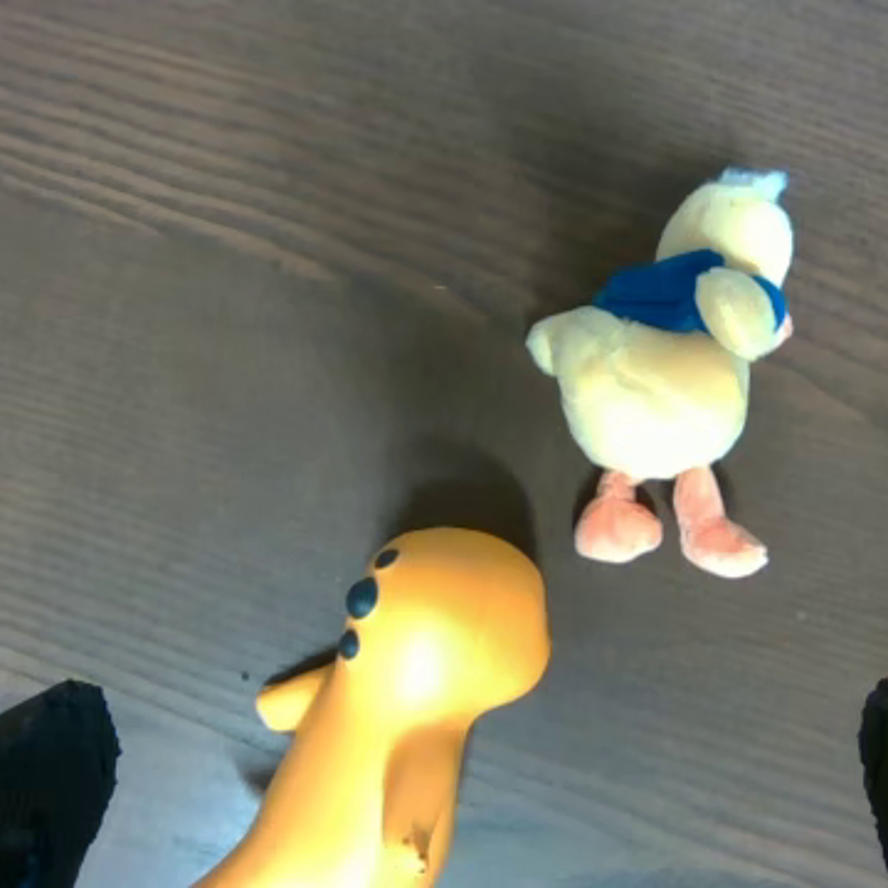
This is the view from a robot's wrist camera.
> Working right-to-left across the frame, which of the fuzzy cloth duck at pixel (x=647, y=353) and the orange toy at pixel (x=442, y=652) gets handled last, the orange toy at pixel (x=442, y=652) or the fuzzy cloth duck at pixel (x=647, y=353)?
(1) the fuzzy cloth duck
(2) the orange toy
2
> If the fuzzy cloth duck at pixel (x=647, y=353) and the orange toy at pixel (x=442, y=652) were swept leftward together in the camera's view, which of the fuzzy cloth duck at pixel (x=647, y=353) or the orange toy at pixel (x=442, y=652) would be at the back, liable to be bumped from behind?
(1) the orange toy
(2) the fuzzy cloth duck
2
